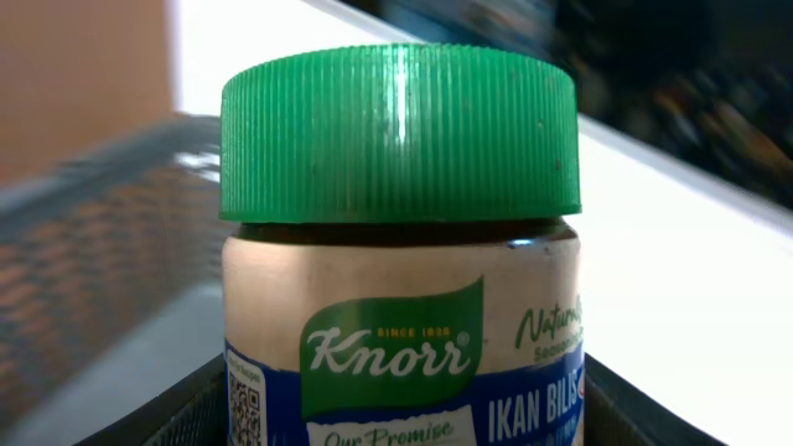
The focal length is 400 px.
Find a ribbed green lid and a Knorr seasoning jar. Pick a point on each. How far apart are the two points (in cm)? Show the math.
Ribbed green lid: pixel (387, 134), depth: about 5.9 cm
Knorr seasoning jar: pixel (400, 155), depth: about 5.9 cm
Gap in the image plane: about 0.4 cm
Depth gap = 5.9 - 5.9 = 0.0 cm
Total distance = sqrt(gap in the image plane^2 + depth gap^2) = sqrt(0.4^2 + 0.0^2) = 0.4 cm
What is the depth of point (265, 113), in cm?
6.4
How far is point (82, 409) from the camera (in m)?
0.41
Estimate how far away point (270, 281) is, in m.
0.06
